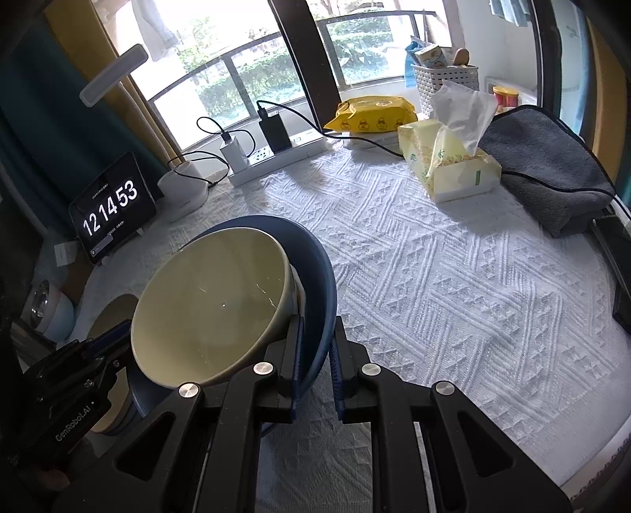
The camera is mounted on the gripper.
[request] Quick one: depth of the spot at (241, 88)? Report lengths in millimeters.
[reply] 1495 mm.
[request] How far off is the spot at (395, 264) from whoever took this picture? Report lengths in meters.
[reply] 0.209 m.
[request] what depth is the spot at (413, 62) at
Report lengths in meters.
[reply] 0.302 m.
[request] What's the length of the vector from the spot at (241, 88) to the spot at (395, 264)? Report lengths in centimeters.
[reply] 194.0 cm.
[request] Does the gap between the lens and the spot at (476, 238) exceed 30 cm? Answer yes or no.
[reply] No.
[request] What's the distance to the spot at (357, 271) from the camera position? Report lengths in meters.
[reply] 0.220 m.
